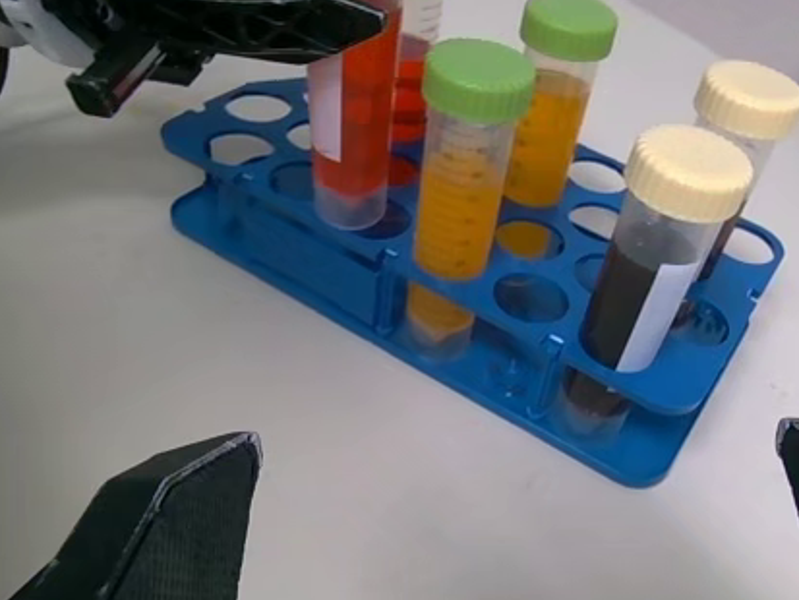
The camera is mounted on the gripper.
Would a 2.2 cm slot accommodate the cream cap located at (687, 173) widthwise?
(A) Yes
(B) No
(B) No

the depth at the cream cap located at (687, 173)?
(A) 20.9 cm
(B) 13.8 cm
(A) 20.9 cm

